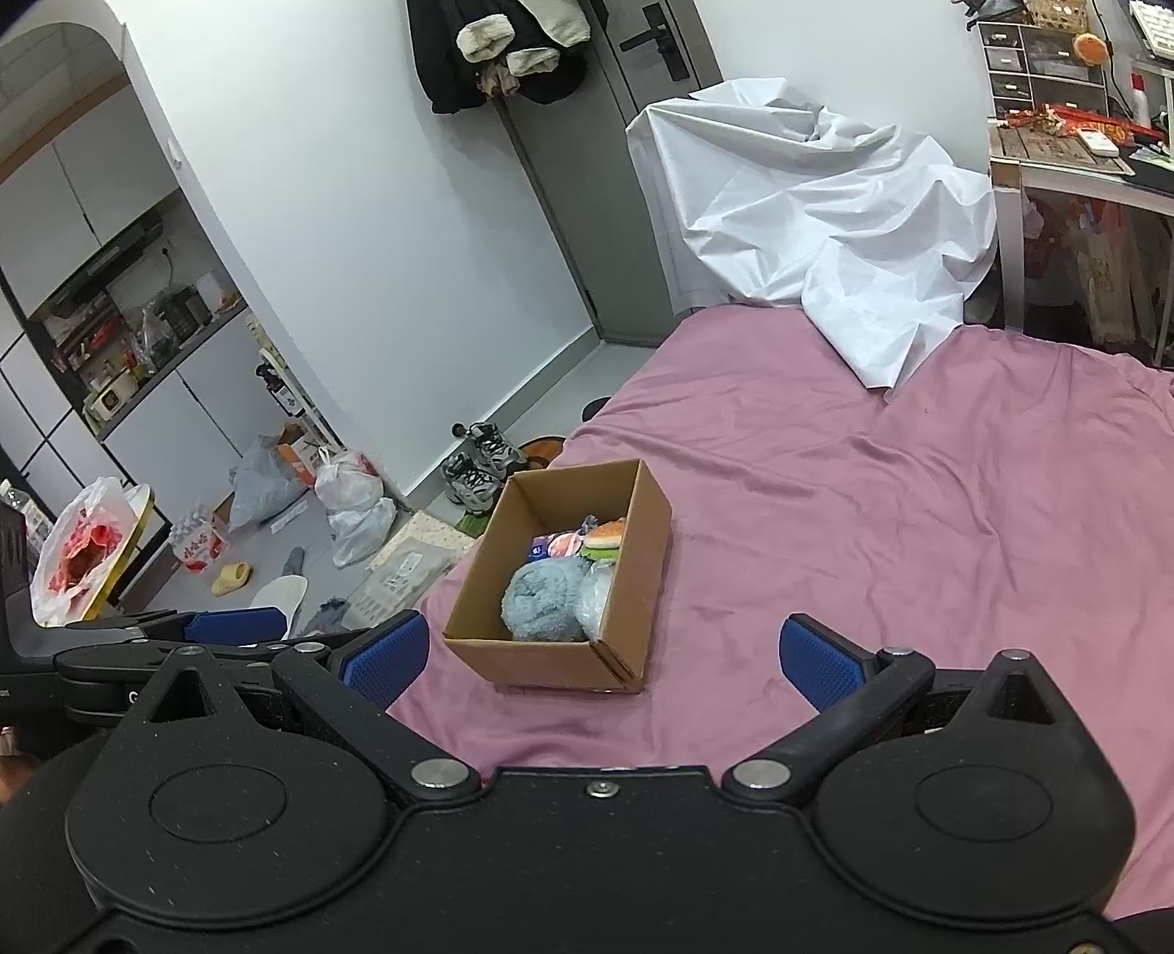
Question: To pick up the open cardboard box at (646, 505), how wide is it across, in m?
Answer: around 0.182 m

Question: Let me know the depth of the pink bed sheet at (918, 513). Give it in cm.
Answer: around 44.4 cm

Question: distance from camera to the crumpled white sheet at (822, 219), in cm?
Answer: around 79.9 cm

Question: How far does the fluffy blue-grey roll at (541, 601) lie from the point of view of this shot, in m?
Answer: around 0.470 m

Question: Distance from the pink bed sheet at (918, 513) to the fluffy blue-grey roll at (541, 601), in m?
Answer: around 0.352 m

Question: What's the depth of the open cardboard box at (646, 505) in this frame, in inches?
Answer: around 19.6 in

